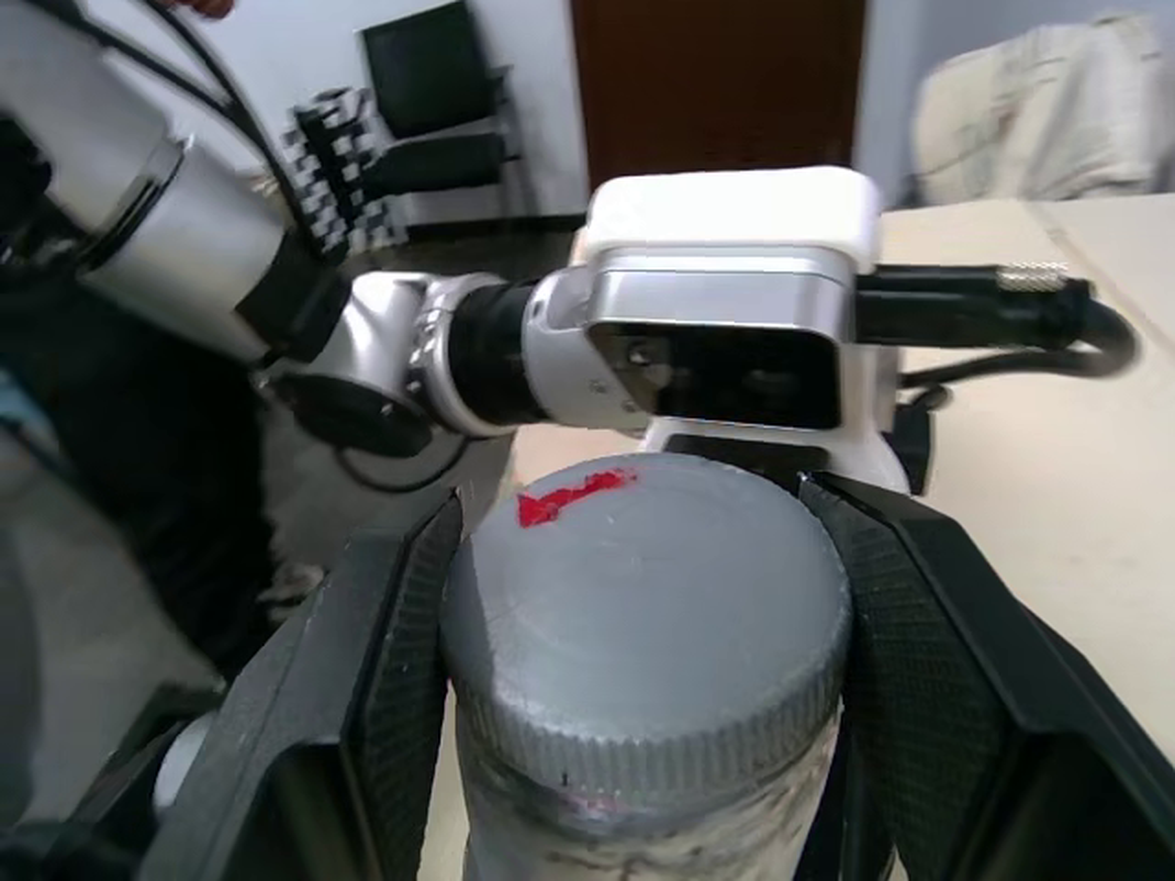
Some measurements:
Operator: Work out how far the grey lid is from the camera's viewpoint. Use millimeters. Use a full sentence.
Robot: The distance from the camera to the grey lid is 75 mm.
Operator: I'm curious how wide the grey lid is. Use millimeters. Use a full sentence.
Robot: The real-world width of the grey lid is close to 44 mm.
